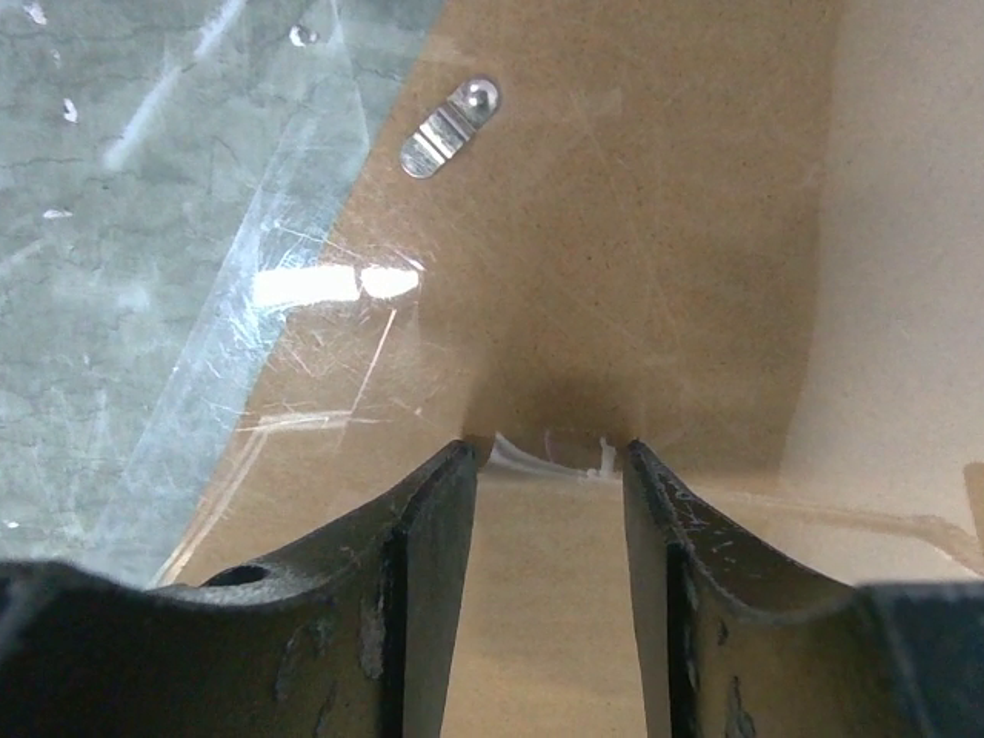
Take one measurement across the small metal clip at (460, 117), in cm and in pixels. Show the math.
True size: about 2.4 cm
Edge pixels: (406, 171), (495, 83)
Apparent size = sqrt((495 - 406)^2 + (171 - 83)^2) = 125 px
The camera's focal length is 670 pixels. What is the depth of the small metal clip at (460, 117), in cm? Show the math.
Distance = focal length * true size / apparent size = 670 * 2.4 / 125 = 12.9 cm
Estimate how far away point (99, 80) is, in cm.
12.0
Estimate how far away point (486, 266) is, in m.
0.14
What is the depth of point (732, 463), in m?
0.16
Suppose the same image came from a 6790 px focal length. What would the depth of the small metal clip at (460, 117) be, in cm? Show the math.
Distance = focal length * true size / apparent size = 6790 * 2.4 / 125 = 130.4 cm
